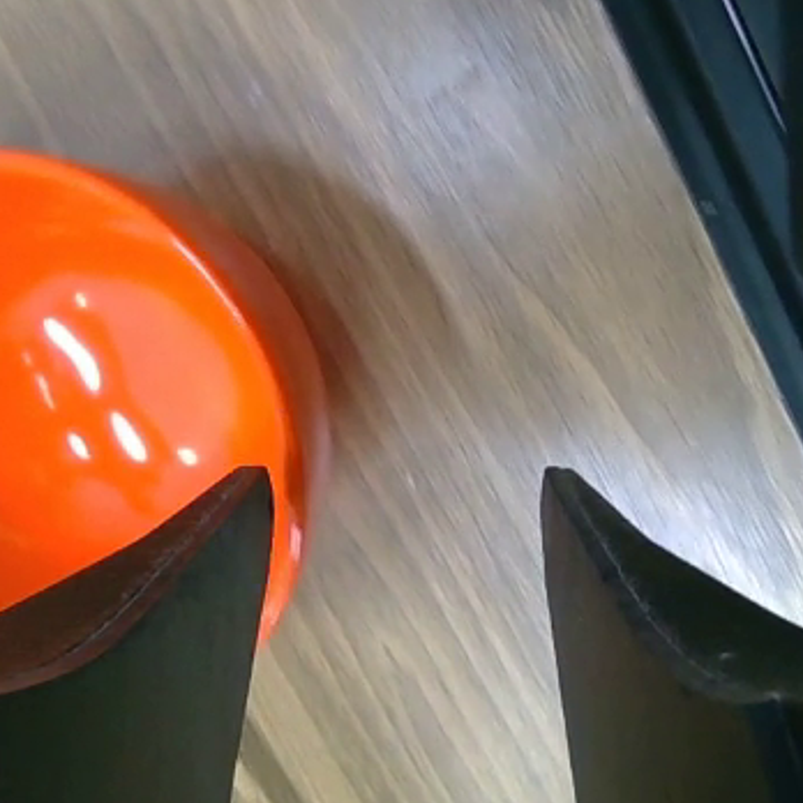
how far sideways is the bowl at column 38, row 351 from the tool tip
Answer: 84 millimetres to the left
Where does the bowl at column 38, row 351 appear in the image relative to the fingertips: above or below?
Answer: above
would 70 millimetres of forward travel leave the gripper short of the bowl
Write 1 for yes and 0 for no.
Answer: 0
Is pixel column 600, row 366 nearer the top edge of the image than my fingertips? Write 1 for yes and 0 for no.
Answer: 1
